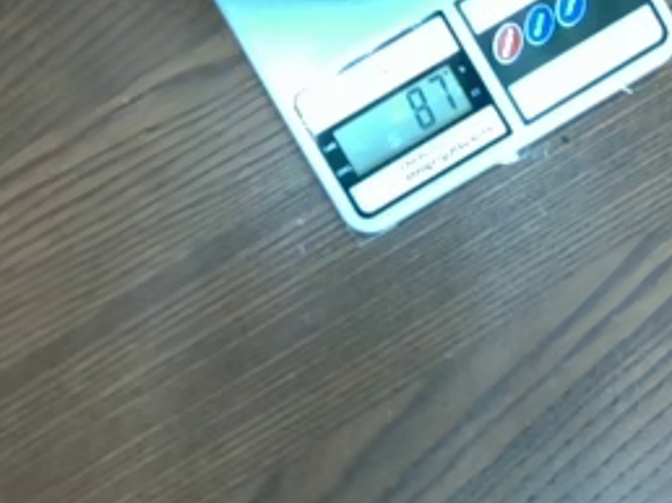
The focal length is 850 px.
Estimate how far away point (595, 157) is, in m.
0.347
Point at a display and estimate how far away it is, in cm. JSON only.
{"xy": [431, 105], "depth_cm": 33.2}
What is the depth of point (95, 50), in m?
0.352
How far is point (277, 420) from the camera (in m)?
0.340
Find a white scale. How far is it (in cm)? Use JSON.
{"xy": [436, 43], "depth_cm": 33.1}
